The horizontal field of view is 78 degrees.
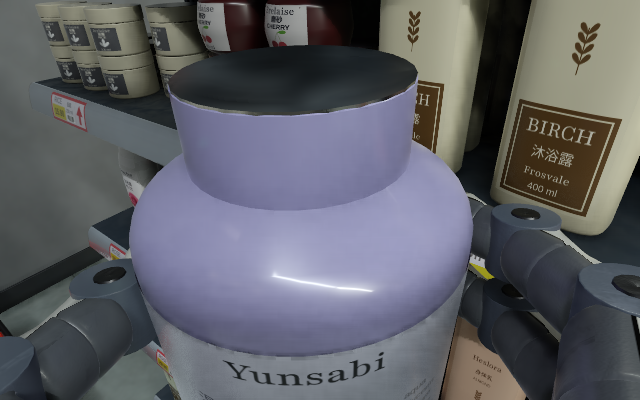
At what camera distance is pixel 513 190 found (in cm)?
29.5

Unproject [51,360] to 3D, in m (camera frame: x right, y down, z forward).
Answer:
(-0.052, 0.031, 0.077)

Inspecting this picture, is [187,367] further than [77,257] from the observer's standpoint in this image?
No

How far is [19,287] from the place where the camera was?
167.0cm

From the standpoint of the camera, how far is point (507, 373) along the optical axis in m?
0.389

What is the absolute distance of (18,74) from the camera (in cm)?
146.2

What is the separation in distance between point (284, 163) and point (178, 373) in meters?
0.057

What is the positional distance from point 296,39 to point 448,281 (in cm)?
33.6

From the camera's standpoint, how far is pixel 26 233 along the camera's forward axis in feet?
5.384

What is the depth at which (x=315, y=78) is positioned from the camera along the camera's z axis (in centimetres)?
7.9

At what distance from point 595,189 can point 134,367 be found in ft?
5.042

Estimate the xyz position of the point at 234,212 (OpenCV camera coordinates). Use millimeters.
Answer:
(-16, 2, 74)

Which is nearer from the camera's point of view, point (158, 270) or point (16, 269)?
point (158, 270)

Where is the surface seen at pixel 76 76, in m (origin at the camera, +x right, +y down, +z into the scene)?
(-0.417, -0.211, 0.679)

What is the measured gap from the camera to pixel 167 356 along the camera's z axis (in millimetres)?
92

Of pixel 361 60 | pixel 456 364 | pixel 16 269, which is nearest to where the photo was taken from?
pixel 361 60

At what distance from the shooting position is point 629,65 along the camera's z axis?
8.58 inches

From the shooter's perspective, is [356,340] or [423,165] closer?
[356,340]

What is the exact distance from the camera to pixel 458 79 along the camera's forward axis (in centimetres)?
30.3

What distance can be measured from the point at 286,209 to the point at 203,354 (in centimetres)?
3.2

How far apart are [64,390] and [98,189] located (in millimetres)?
2000

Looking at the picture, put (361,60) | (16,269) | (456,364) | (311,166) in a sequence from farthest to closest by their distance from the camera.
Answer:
(16,269), (456,364), (361,60), (311,166)

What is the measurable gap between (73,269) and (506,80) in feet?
6.562
